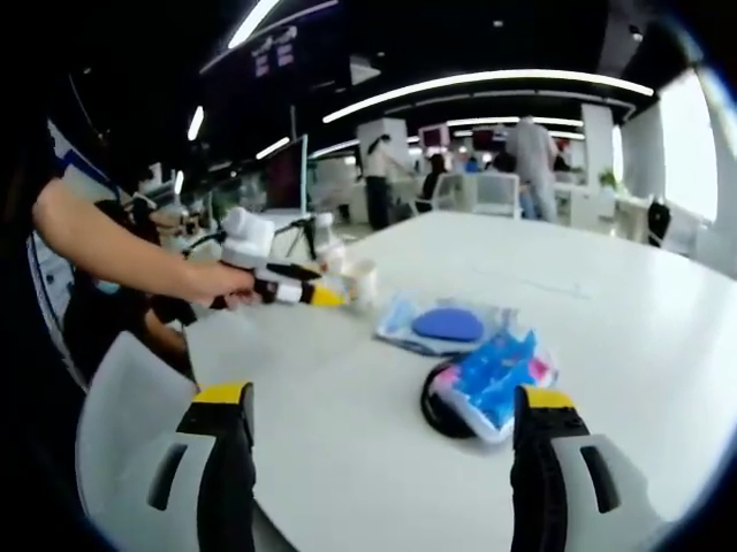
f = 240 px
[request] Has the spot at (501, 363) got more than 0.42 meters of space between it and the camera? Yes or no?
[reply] no
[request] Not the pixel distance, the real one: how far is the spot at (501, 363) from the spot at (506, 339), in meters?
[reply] 0.05 meters
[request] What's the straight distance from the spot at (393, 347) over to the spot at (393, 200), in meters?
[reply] 3.61 meters
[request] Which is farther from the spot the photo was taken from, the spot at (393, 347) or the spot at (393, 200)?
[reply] the spot at (393, 200)
